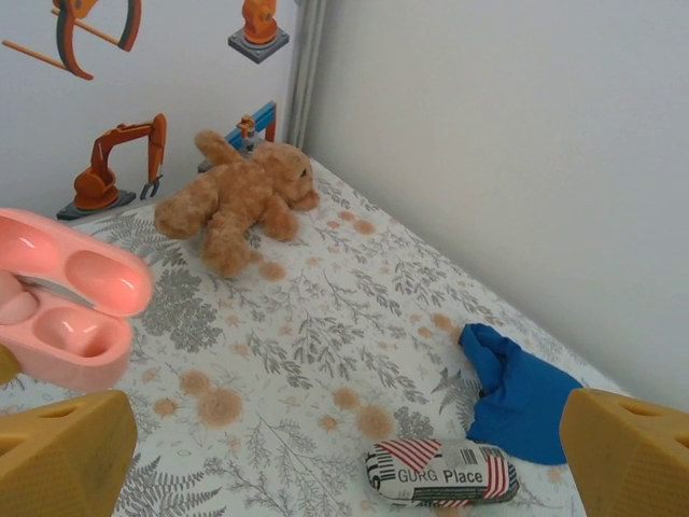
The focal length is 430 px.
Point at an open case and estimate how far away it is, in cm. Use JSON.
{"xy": [65, 311], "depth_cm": 14.3}
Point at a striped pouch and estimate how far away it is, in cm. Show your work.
Location: (441, 470)
Edge pixels: (366, 472), (517, 472)
Size in pixels = 517 - 366 = 151 px
True size ≈ 16.1 cm
Distance = focal length × true size / size in pixels = 430 × 16.1 / 151 = 45.8 cm
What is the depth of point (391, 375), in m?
0.535
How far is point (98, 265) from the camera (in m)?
0.143
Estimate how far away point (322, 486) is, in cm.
42.2
